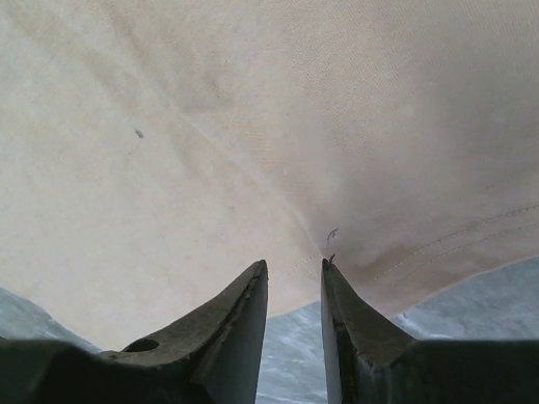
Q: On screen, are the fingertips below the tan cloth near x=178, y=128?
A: Yes.
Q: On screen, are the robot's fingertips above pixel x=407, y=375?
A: Yes.
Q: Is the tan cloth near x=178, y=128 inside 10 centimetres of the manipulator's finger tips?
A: Yes.
